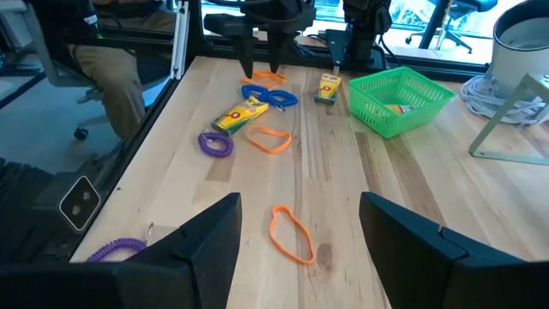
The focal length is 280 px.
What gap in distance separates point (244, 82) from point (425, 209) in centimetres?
37.9

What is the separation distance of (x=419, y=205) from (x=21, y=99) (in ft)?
7.751

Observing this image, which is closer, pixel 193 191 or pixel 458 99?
pixel 193 191

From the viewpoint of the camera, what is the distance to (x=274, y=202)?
1.101 ft

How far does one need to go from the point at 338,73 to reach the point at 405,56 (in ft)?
0.629

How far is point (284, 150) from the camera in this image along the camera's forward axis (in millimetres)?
405

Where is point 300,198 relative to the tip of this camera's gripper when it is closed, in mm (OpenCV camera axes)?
(15, 36, 234)

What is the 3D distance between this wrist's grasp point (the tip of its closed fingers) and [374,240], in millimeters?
29

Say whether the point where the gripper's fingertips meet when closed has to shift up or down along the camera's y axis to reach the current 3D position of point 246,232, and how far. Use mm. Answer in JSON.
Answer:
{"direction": "down", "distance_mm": 66}

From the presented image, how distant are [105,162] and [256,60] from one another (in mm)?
388

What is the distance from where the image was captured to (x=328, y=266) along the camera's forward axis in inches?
11.13

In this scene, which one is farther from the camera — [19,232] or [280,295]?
[19,232]

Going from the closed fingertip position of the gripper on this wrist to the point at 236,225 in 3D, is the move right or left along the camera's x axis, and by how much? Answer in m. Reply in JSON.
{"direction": "left", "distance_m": 0.025}

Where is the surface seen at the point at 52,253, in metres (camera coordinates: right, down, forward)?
(-0.218, 0.095, 0.263)

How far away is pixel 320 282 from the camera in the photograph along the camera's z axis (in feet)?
0.884

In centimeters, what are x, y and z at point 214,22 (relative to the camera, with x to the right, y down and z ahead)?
(-8.6, -17.4, 36.6)

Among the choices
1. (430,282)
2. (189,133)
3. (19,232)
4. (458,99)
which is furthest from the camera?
(458,99)

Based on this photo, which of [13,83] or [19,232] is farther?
[13,83]

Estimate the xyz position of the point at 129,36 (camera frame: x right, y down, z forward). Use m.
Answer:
(-0.334, -0.262, 0.612)

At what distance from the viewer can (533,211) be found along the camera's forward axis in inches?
14.20

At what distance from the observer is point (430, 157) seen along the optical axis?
423 mm

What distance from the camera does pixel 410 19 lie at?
10.126ft

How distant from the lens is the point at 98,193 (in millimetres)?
299

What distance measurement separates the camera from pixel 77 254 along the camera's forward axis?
268 mm

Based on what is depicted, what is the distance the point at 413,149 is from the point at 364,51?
27.0 cm

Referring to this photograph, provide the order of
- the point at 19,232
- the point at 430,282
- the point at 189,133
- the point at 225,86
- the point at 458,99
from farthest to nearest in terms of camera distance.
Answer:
the point at 458,99 → the point at 225,86 → the point at 189,133 → the point at 19,232 → the point at 430,282

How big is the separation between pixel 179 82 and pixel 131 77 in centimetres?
64.7
